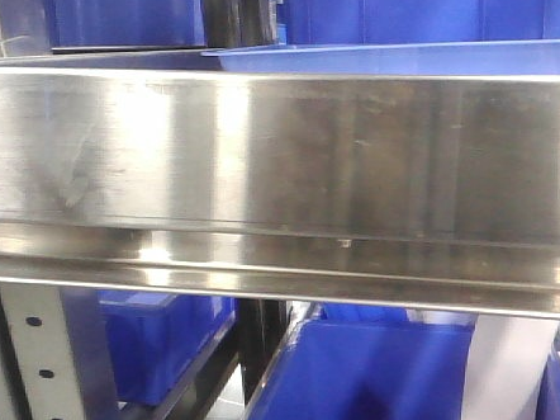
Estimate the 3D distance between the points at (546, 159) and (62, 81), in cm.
20.6
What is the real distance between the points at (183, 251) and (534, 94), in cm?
18.3
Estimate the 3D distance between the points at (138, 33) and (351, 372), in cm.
57.3
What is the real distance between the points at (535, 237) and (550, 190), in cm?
2.0
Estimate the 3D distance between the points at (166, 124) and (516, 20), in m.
0.558
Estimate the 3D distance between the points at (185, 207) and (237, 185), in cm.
2.6
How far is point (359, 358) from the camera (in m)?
0.891
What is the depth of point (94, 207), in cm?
28.0
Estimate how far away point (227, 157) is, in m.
0.265
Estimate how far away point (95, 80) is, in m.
0.267
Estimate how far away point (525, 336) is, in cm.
80.9
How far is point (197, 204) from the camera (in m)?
0.273
